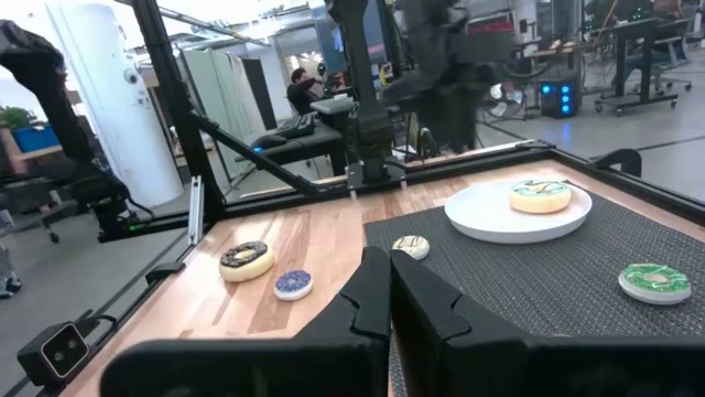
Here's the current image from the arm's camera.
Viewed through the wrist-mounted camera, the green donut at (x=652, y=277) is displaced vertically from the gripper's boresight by 12.3 cm down.
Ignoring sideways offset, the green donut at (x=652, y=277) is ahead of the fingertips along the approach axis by 18.4 cm.
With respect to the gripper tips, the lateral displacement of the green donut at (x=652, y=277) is 25.9 cm to the right.
